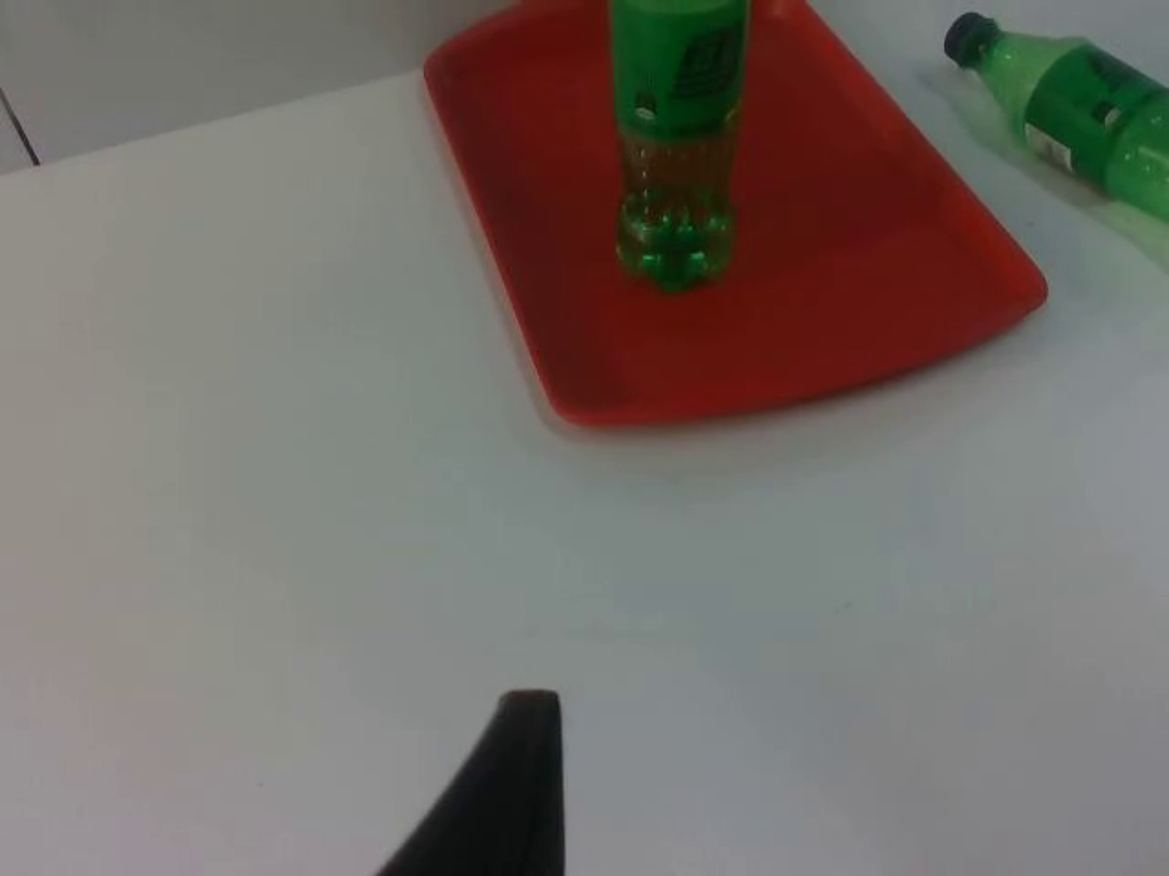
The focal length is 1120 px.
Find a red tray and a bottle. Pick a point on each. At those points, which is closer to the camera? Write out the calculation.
Red tray: pixel (874, 269), depth ≈ 58.9 cm
Bottle: pixel (680, 50), depth ≈ 47.5 cm
Depths: 47.5 < 58.9
Answer: bottle
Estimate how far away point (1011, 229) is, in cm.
61.0
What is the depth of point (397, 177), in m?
0.67
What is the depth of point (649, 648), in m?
0.46
